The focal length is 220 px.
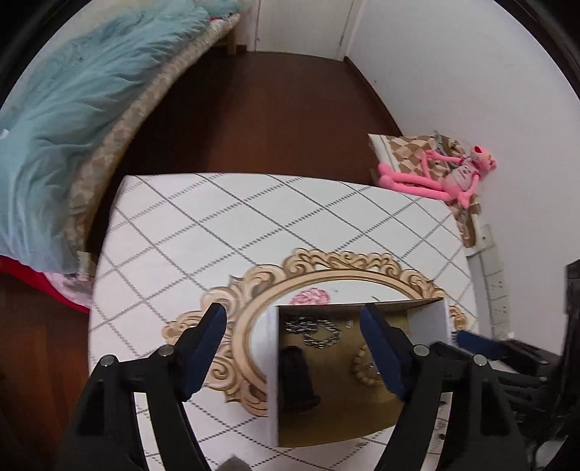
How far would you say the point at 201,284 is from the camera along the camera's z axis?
228mm

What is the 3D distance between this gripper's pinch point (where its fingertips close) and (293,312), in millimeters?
63

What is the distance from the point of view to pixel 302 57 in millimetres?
1534

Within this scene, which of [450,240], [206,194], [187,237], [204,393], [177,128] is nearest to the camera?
[204,393]

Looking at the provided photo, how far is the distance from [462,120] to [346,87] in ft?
3.51

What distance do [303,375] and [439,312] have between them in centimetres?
15.2

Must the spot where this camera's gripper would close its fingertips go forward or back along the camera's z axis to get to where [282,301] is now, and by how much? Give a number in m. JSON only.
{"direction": "forward", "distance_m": 0.104}

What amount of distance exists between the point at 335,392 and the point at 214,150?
0.98 m

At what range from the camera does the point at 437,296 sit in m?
0.26

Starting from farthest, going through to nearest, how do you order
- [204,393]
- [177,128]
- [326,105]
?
[326,105] → [177,128] → [204,393]

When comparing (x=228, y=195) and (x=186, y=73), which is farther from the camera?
(x=186, y=73)

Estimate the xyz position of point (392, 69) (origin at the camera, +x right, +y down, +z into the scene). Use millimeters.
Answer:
(638, -1118, 960)

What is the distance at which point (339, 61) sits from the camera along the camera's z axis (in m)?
1.63

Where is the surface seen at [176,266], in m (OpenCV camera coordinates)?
(-0.132, 0.023, 0.231)

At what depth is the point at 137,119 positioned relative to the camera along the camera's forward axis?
1.230 ft

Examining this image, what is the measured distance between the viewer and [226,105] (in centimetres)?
103.5

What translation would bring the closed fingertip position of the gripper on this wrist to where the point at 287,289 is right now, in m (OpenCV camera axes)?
(-0.005, 0.013, 0.110)

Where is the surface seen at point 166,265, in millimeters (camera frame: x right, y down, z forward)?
(-145, 22, 228)

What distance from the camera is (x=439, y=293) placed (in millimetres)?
266

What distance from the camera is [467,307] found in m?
0.26

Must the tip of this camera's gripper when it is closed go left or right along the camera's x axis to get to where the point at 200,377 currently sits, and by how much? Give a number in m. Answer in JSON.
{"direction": "left", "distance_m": 0.037}

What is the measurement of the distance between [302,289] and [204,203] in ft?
0.53

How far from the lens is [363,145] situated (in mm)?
1050

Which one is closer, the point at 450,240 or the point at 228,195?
the point at 228,195

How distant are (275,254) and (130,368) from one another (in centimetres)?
20.3

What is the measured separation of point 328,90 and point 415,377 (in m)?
1.66

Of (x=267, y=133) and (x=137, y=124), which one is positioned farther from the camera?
(x=267, y=133)
